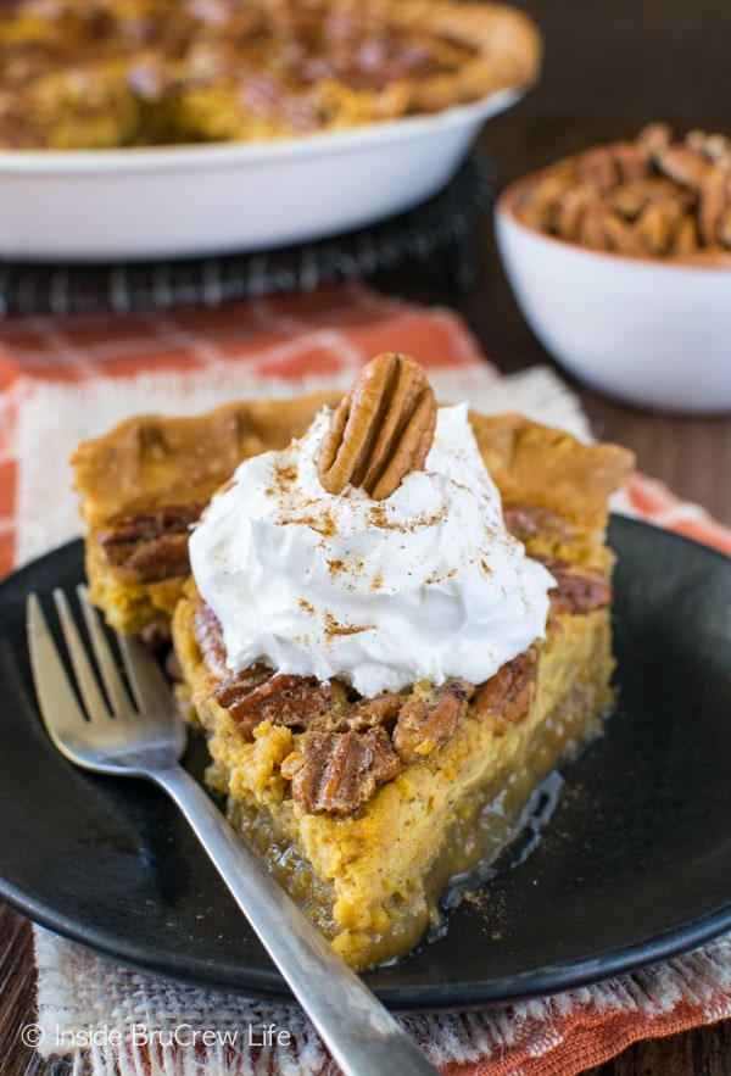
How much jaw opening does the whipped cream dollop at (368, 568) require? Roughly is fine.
0.07 m
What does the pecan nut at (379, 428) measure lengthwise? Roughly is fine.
0.03 m
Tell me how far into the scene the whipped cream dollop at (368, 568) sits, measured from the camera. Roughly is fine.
0.34 m
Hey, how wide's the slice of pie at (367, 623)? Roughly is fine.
0.09 m
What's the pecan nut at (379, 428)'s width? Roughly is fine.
0.02 m
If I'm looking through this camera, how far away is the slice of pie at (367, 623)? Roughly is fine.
0.34 m
